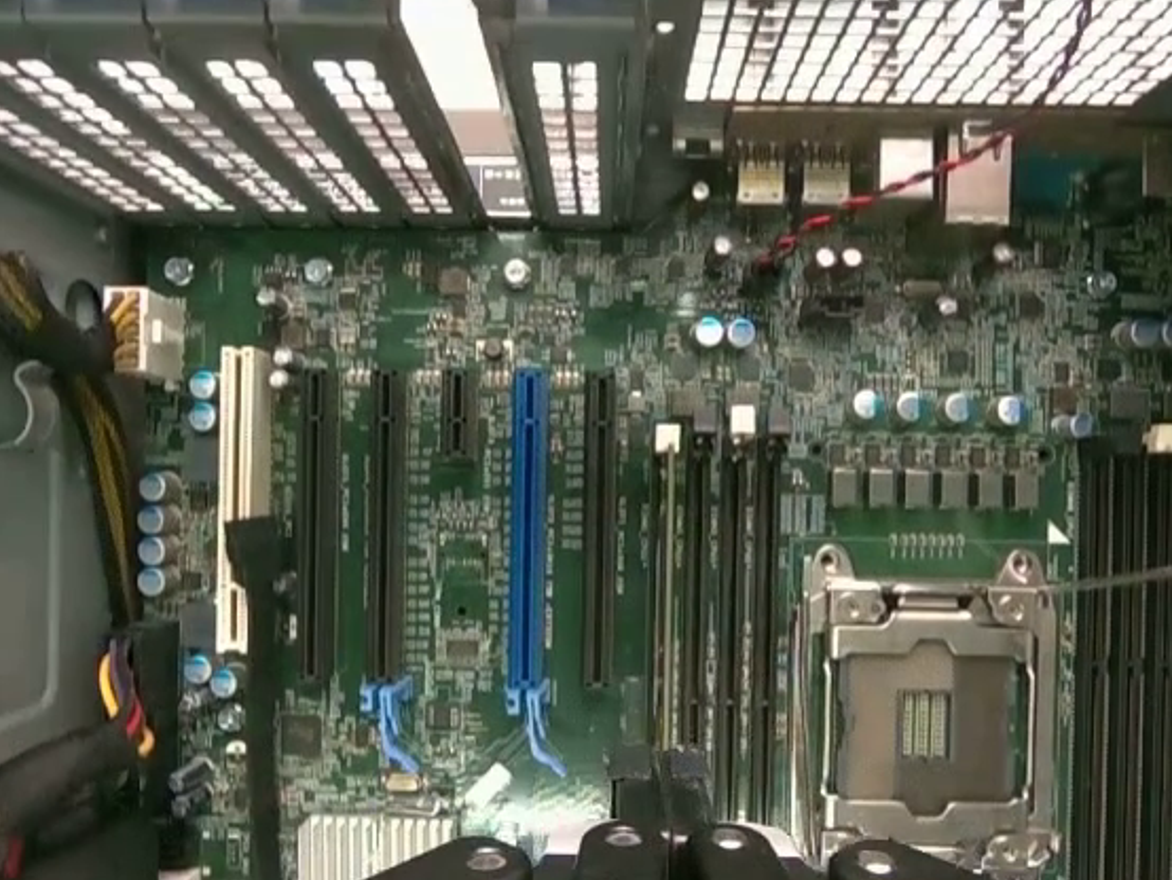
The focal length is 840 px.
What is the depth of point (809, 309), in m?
0.235
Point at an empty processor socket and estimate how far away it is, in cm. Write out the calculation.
Pixel: (919, 713)
Edge pixels: (826, 712), (1055, 715)
Apparent span = √((1055 − 826)² + (715 − 712)²) = 229 px
Physical span ≈ 6.8 cm
Depth = focal length × physical span / apparent span = 840 × 6.8 / 229 = 24.9 cm
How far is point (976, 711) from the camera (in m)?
0.241
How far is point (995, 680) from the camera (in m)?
0.240
